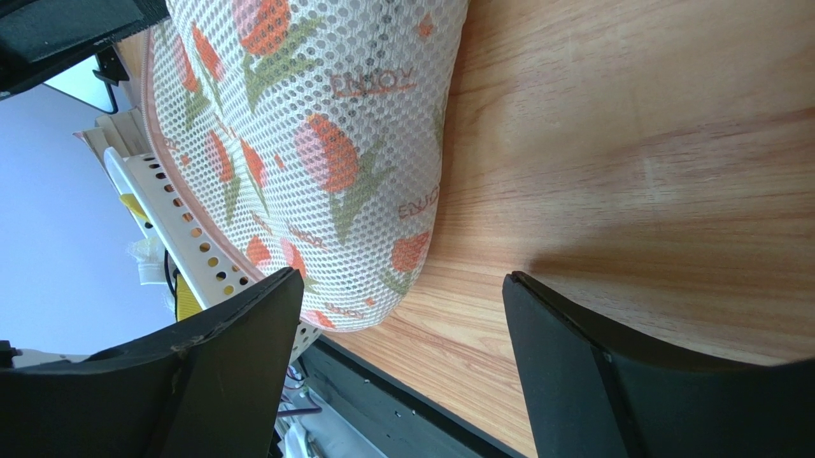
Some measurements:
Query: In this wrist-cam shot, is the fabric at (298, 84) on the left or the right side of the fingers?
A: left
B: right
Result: A
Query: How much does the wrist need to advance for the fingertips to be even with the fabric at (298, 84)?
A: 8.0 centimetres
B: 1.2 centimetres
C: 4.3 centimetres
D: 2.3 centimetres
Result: D
